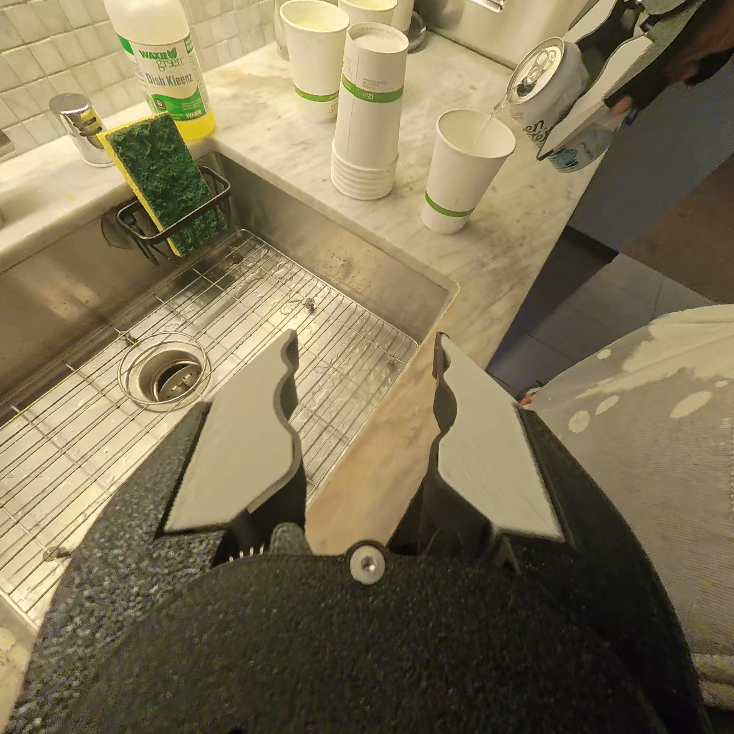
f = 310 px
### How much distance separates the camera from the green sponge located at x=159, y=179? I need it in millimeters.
Maybe 400 mm.

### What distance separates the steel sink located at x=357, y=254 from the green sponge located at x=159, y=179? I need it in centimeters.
Approximately 27.4 cm.

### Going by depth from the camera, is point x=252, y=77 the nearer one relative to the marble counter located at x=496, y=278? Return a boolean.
False

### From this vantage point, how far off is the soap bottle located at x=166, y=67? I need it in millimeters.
361 mm from the camera.

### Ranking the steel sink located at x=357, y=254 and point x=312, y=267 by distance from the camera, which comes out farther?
I think point x=312, y=267.

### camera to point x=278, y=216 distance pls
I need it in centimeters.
It's 50.2 cm away.

